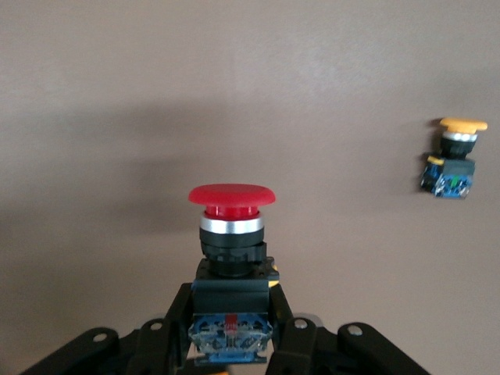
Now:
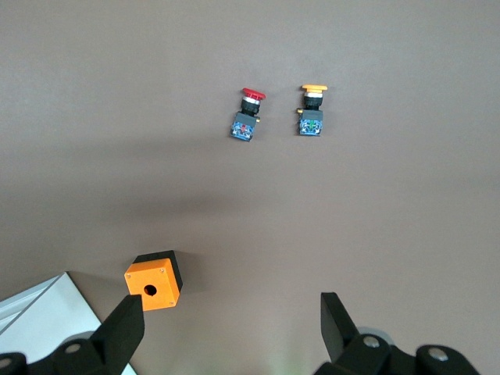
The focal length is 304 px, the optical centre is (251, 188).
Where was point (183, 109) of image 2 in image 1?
[248, 158]
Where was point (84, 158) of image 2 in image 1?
[91, 232]
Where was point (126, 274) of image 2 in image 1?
out of view
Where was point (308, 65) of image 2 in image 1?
[449, 86]
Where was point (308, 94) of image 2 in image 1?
[453, 135]
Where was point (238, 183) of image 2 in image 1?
[325, 261]
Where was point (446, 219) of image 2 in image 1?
out of view
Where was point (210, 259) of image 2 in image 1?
hidden
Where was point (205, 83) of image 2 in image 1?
[283, 118]
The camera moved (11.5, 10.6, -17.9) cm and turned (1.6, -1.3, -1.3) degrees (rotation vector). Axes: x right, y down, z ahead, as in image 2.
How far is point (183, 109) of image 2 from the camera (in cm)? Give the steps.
In image 1: (248, 158)
Lens distortion: small
Without the rotation = (248, 158) rotated by (-1.6, 1.3, 1.3) degrees = (255, 167)
Disparity in x = 255 - 183 = 72 px
Pixels from centre = 255 - 251 = 4 px
Depth = (focal length * move right - pixels from centre * move ahead) / disparity = (304 * 11.5 - 4 * (-17.9)) / 72 = (3496 - (-71.6)) / 72 = 3567.6 / 72 = 49.5 cm
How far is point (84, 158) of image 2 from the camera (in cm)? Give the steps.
In image 1: (91, 232)
Lens distortion: small
Without the rotation = (91, 232) rotated by (-1.6, 1.3, 1.3) degrees = (98, 237)
Disparity in y = 237 - 158 = 79 px
Pixels from centre = 237 - 188 = 49 px
Depth = (focal length * move down - pixels from centre * move ahead) / disparity = (304 * 10.6 - 49 * (-17.9)) / 79 = (3222.4 - (-877.1)) / 79 = 4099.5 / 79 = 51.9 cm
